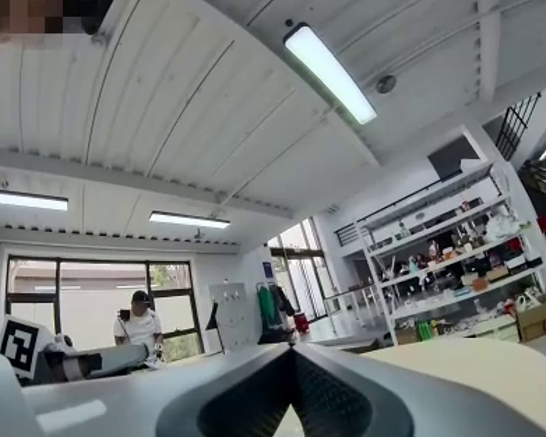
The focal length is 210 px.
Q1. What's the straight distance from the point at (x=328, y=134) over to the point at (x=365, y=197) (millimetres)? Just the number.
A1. 4572

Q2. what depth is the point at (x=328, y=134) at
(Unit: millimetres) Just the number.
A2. 2412

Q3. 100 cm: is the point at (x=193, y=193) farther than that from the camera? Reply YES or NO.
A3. YES

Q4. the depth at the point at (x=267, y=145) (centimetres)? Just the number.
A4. 240.0

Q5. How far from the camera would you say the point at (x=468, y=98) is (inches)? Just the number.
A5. 77.0

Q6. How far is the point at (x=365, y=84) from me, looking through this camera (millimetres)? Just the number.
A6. 1813

